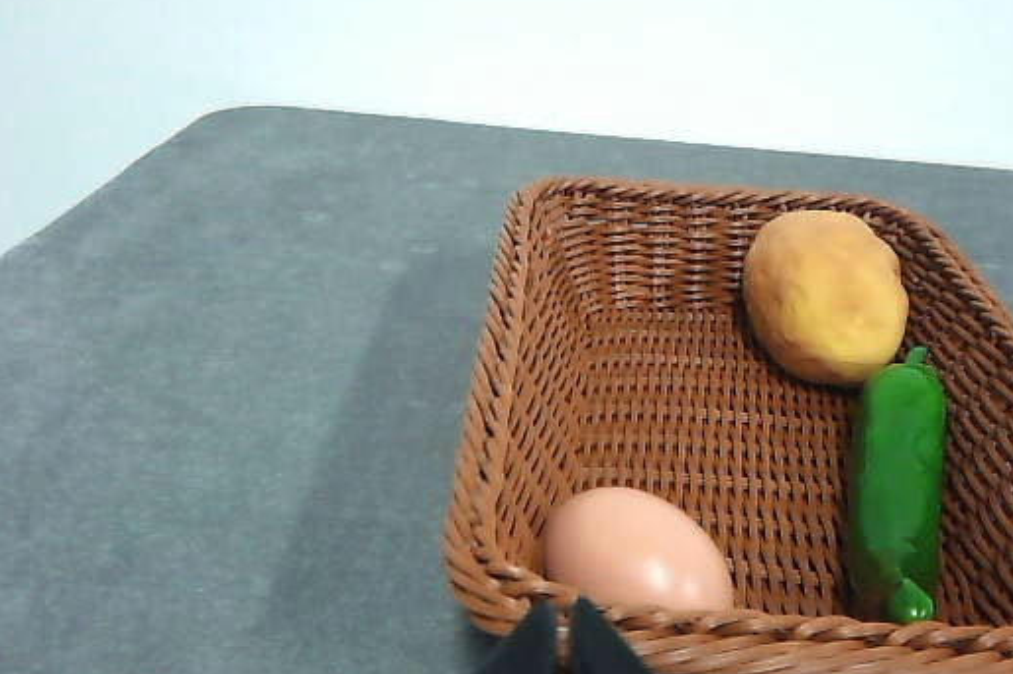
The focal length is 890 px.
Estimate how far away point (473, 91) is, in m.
0.688
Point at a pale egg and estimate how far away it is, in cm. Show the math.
Pixel: (638, 555)
Edge pixels: (545, 546), (722, 552)
Size in pixels = √((722 − 545)² + (552 − 546)²) = 177 px
Actual size ≈ 4.9 cm
Distance from the camera = focal length × actual size ÷ size in pixels = 890 × 4.9 ÷ 177 = 24.6 cm
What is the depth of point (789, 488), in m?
0.327
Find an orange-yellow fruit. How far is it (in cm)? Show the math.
Pixel: (825, 297)
Edge pixels: (744, 298), (907, 298)
Size in pixels = 907 − 744 = 163 px
Actual size ≈ 6.7 cm
Distance from the camera = focal length × actual size ÷ size in pixels = 890 × 6.7 ÷ 163 = 36.6 cm
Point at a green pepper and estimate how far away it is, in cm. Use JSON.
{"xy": [897, 488], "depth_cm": 28.7}
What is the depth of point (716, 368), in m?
0.394
